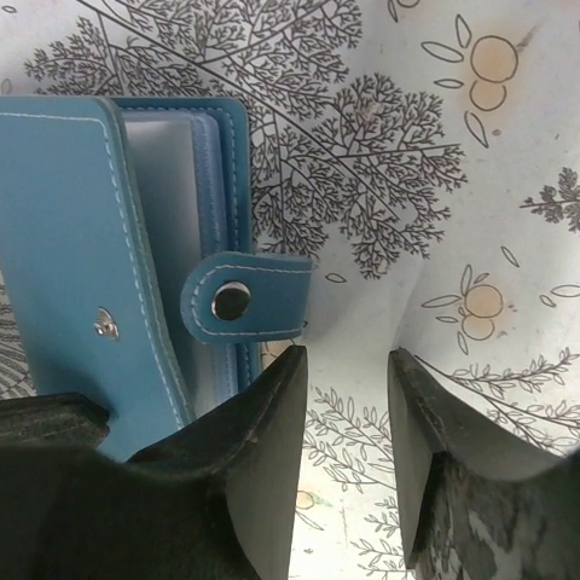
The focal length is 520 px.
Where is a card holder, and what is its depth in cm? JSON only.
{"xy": [150, 301], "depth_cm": 11.1}
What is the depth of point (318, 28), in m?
0.124
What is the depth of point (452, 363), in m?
0.149
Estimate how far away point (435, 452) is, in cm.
7.5
